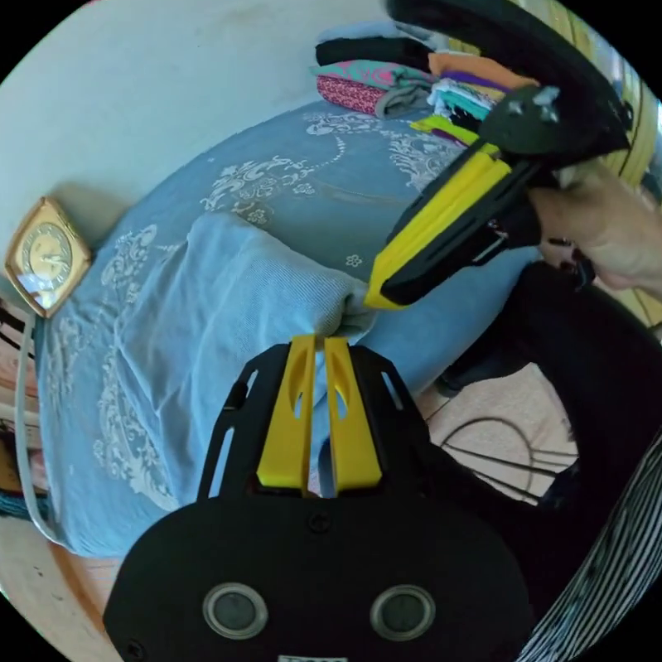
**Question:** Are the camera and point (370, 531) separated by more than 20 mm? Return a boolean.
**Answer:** true

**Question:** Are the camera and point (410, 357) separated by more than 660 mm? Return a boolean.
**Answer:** false

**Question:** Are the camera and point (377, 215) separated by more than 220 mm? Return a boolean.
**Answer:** true

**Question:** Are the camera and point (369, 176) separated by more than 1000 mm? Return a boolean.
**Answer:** false

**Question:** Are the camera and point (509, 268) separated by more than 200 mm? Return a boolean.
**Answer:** true

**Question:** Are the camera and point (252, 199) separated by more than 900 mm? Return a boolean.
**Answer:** false

